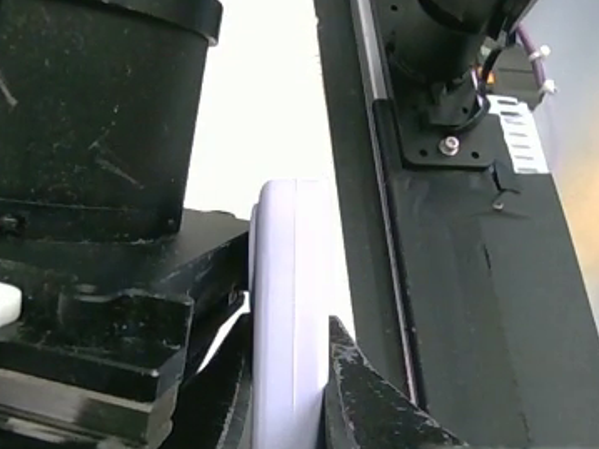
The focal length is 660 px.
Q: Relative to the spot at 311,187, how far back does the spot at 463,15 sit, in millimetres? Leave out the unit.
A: 305
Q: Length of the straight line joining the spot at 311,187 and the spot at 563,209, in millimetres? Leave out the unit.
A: 414
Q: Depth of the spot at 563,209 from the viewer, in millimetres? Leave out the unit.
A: 483
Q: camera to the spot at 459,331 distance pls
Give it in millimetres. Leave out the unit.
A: 414
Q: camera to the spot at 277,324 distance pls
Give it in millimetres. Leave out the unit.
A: 106
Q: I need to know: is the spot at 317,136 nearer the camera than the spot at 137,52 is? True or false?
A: False.
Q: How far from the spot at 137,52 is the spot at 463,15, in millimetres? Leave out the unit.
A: 368
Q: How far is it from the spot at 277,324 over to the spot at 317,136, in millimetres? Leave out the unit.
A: 374
